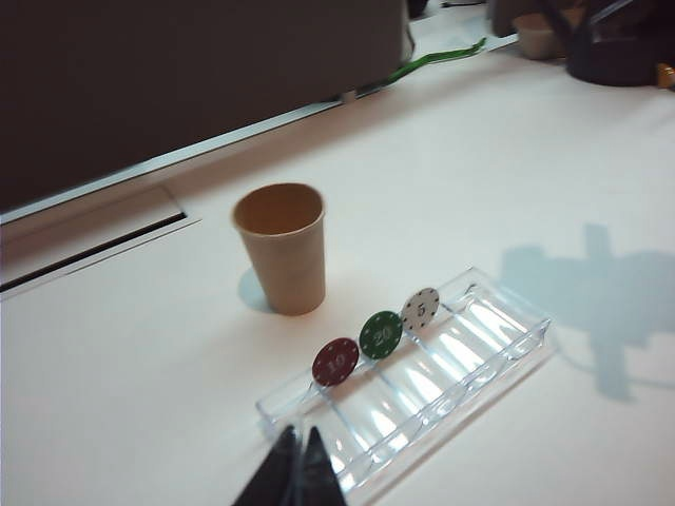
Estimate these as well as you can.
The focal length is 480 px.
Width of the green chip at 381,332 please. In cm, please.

My estimate is 3.7 cm.

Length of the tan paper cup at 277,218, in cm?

Around 10.7 cm long.

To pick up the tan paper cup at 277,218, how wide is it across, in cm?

I'd estimate 5.8 cm.

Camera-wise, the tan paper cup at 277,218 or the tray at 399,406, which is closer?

The tray is closer.

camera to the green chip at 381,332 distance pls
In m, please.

The camera is 0.350 m from the green chip at 381,332.

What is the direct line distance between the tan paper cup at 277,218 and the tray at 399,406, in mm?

Approximately 185 mm.

